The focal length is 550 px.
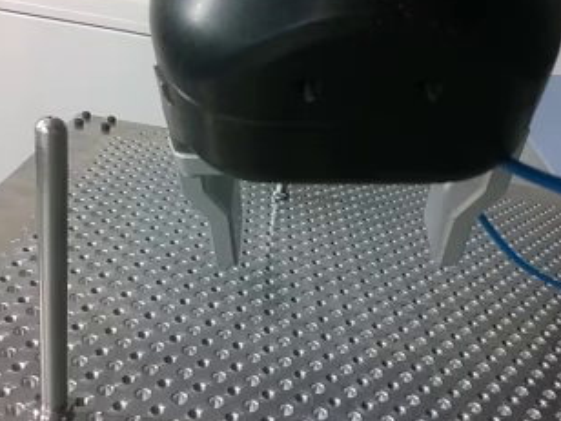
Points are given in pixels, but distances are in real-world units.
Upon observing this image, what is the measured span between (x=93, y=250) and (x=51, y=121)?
0.229 meters

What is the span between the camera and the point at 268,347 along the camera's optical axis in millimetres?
362

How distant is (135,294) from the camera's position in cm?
38.8

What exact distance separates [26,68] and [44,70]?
0.035 m

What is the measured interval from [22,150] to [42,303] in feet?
3.453

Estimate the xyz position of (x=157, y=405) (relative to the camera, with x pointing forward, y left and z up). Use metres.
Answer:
(0.303, 0.067, -0.107)

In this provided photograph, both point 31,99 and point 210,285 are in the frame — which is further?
point 31,99

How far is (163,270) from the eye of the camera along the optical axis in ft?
1.380

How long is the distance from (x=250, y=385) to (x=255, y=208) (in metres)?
0.240

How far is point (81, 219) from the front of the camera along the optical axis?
46.8 centimetres

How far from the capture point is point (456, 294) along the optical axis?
1.526 ft

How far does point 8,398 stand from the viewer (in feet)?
0.953

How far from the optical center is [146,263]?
1.396ft

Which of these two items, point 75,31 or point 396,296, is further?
point 75,31

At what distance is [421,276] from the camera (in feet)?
1.572

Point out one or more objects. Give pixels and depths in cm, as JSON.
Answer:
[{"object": "upright post", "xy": [51, 263], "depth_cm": 24.2}, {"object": "perforated table", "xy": [341, 352], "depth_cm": 36.8}]

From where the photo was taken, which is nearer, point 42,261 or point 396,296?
point 42,261

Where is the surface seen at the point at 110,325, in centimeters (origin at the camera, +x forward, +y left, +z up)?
(35.5, 10.8, -7.3)
